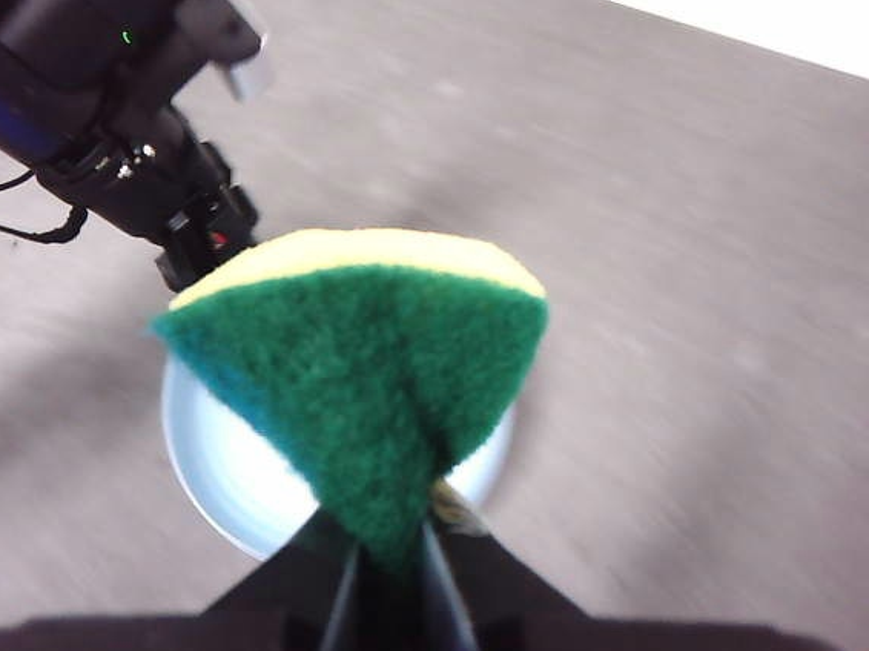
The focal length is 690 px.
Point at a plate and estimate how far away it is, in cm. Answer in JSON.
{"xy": [232, 462], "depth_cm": 45.4}
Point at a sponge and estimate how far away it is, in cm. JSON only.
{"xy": [364, 370], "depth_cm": 9.5}
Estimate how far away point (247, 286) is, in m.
0.091
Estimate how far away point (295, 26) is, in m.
0.732
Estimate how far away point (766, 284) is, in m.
0.508
